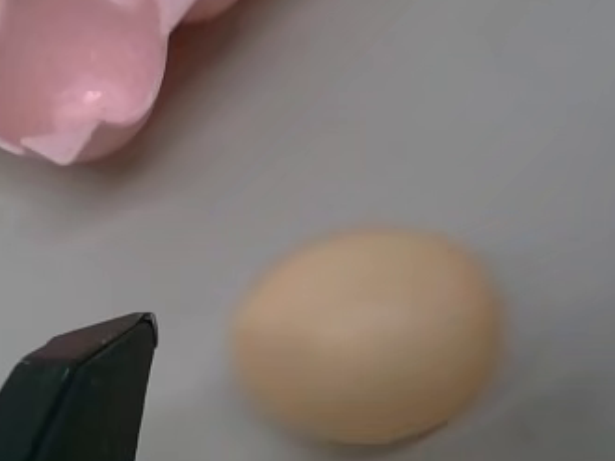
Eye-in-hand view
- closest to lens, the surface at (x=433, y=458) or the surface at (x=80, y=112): surface at (x=433, y=458)
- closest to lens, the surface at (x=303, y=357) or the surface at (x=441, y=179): surface at (x=303, y=357)
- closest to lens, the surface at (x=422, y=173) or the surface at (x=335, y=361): surface at (x=335, y=361)
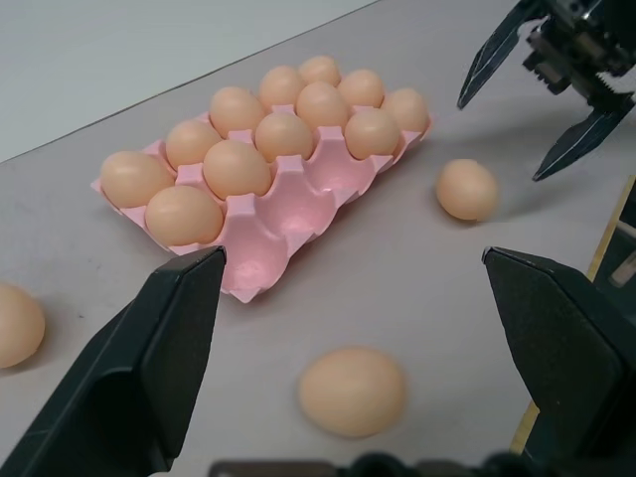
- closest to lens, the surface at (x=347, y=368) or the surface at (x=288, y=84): surface at (x=347, y=368)
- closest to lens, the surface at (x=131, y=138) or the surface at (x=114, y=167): surface at (x=114, y=167)
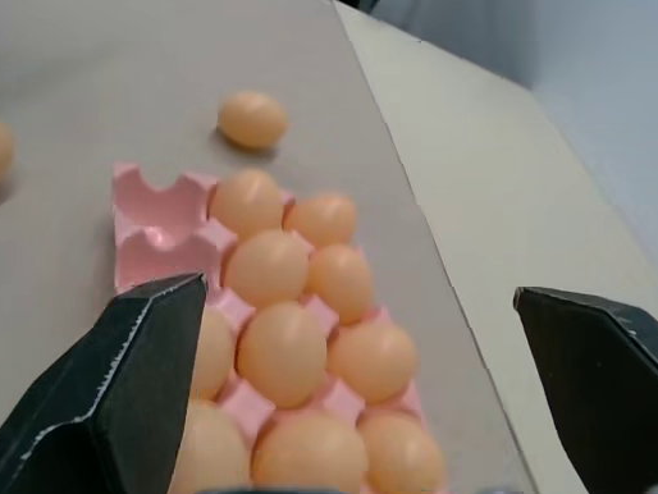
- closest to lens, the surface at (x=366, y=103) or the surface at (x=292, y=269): surface at (x=292, y=269)
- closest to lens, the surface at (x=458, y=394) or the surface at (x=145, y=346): surface at (x=145, y=346)
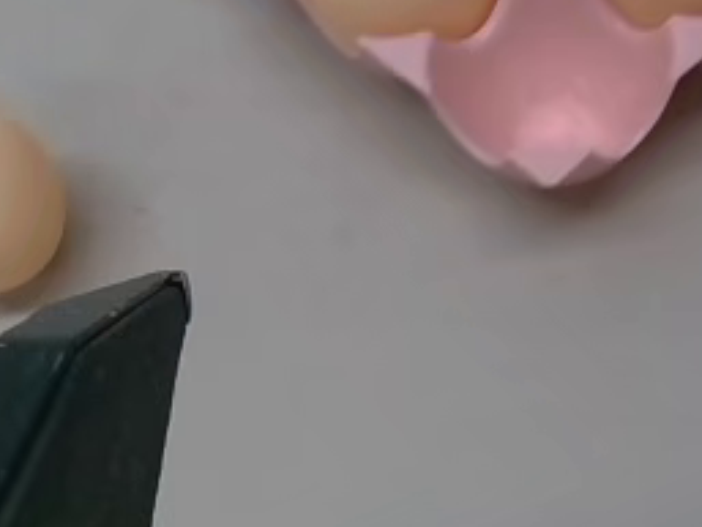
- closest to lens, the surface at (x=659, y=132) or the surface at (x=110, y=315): surface at (x=110, y=315)
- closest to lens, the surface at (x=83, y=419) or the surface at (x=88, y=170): surface at (x=83, y=419)
